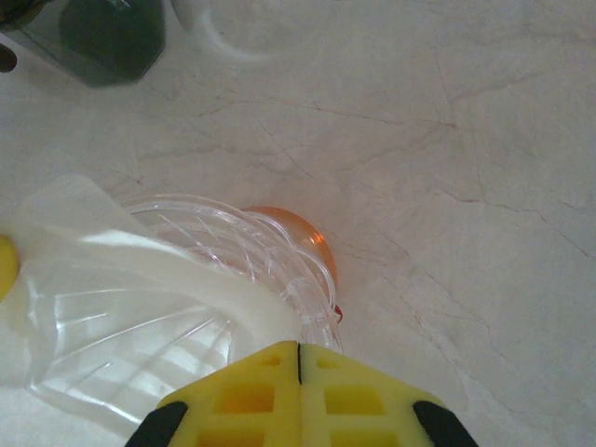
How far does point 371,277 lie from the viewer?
26.5 centimetres

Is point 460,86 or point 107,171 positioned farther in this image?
point 107,171

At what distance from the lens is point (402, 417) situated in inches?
2.31

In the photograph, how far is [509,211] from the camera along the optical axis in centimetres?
25.5

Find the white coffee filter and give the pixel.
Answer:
[140, 270]

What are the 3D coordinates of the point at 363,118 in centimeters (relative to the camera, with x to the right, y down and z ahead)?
(5.1, -7.7, 26.4)

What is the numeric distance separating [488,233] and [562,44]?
13.9 cm

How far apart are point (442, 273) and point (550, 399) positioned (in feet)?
0.377

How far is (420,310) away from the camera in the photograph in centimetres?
26.2

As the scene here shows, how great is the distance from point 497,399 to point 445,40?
0.257 metres

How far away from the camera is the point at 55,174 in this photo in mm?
289

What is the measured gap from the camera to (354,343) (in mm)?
267

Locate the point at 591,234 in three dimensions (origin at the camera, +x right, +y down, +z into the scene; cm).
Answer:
(20.5, 0.6, 24.9)

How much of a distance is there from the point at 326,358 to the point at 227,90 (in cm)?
24.0

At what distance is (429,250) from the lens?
0.261m

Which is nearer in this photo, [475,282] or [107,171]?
[475,282]

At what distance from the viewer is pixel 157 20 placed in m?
0.277
